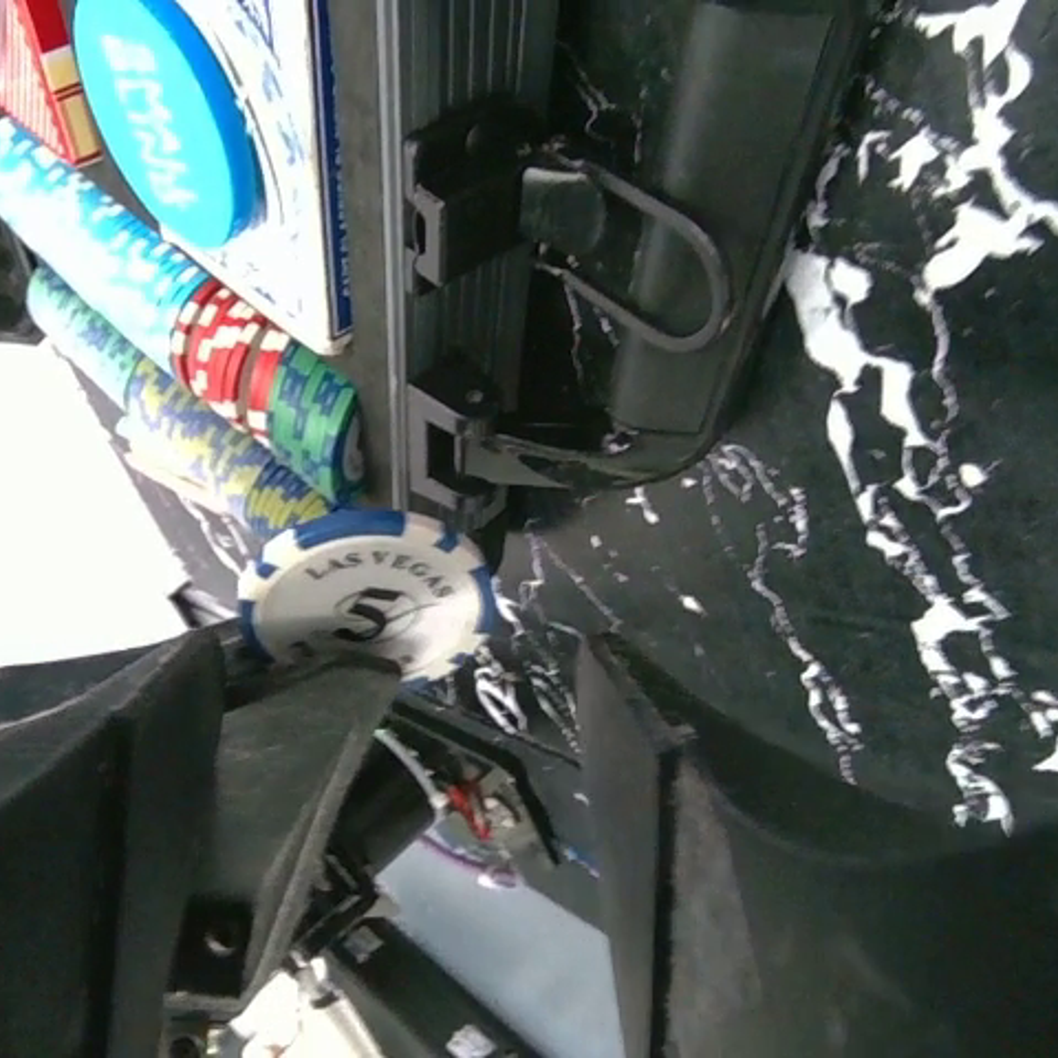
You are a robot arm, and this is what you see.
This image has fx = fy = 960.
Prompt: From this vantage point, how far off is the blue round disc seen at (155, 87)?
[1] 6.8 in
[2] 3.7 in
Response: 1

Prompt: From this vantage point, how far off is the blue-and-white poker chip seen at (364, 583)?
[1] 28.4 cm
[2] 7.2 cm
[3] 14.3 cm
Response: 3

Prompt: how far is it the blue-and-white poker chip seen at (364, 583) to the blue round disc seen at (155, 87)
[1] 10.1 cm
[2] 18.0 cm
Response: 1

